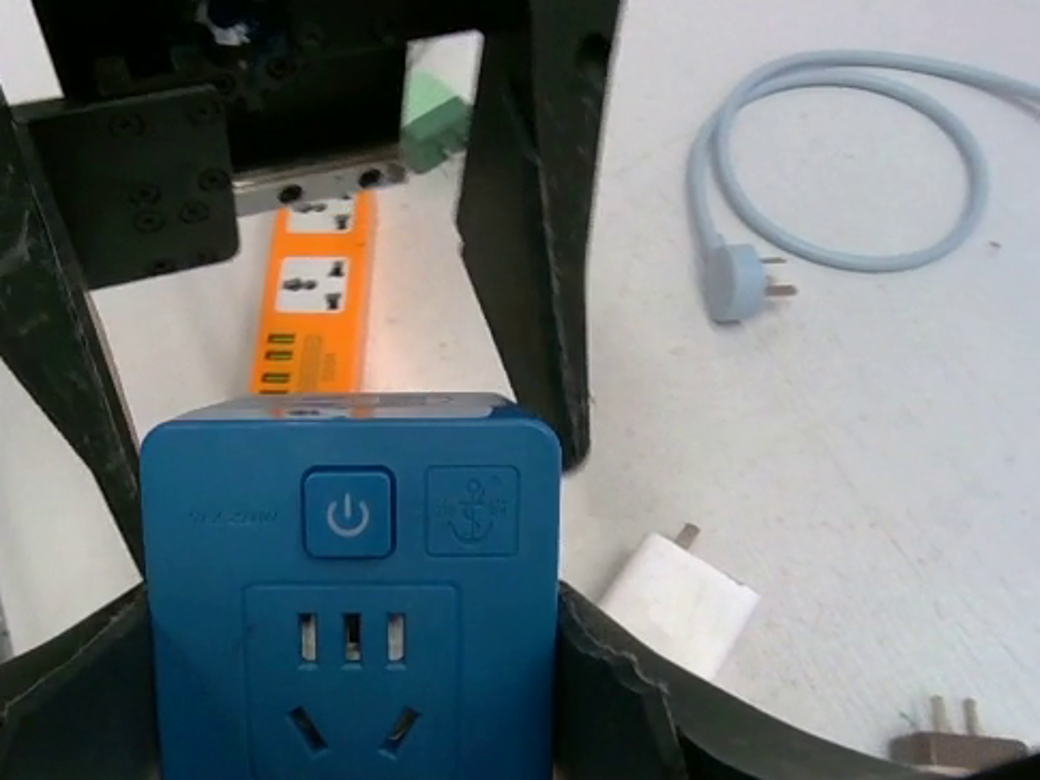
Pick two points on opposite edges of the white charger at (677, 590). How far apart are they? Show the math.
Real span ≈ 5.2 cm
Endpoints: (632, 558), (740, 636)
Apparent span = √((740 − 632)² + (636 − 558)²) = 133 px
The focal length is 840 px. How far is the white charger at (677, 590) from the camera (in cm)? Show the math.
Distance = focal length × real span ÷ apparent span = 840 × 5.2 ÷ 133 = 32.8 cm
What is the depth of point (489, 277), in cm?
19.4
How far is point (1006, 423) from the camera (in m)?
0.394
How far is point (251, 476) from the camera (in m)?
0.116
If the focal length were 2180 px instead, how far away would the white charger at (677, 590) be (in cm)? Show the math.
Distance = focal length × real span ÷ apparent span = 2180 × 5.2 ÷ 133 = 85.2 cm
